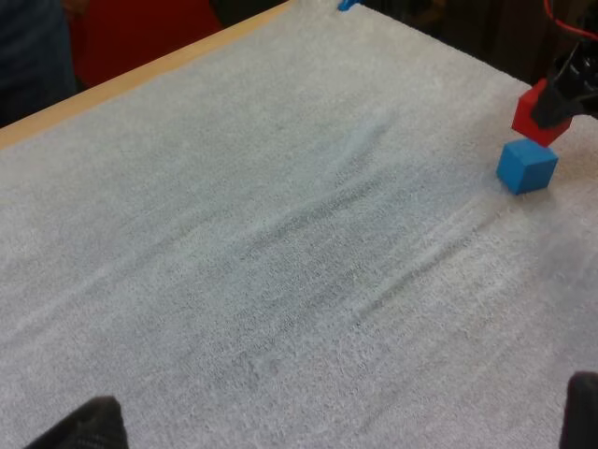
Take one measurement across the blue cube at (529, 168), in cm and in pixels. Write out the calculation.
True size ~ 5.3 cm
Edge pixels: (500, 159), (551, 176)
Size in pixels = sqrt((551 - 500)**2 + (176 - 159)**2) = 54 px
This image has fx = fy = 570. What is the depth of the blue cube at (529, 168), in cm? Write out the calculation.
Distance from the camera = focal length * true size / size in pixels = 570 * 5.3 / 54 = 55.9 cm
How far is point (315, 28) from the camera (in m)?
0.83
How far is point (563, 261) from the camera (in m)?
0.53
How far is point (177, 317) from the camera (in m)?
0.50
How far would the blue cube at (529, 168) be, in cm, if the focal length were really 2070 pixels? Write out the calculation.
Distance from the camera = focal length * true size / size in pixels = 2070 * 5.3 / 54 = 203.2 cm
